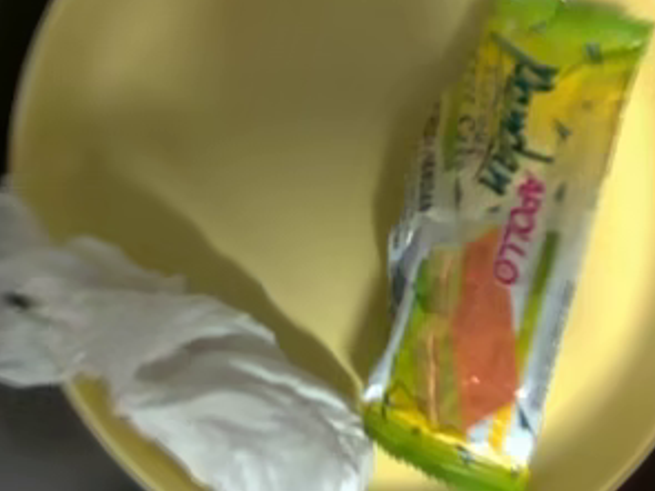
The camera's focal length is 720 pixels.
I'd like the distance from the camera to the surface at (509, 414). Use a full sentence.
Along the camera's viewing axis, the surface at (509, 414) is 18.5 centimetres out.
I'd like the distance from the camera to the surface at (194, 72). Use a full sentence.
Along the camera's viewing axis, the surface at (194, 72) is 17.8 centimetres out.
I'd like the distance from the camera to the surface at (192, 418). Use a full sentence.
Along the camera's viewing axis, the surface at (192, 418) is 14.3 centimetres out.
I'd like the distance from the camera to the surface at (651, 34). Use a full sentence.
Along the camera's viewing axis, the surface at (651, 34) is 19.7 centimetres out.
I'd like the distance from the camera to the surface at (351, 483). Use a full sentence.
Along the camera's viewing axis, the surface at (351, 483) is 16.1 centimetres out.
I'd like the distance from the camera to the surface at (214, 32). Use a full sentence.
Along the camera's viewing axis, the surface at (214, 32) is 17.9 centimetres out.
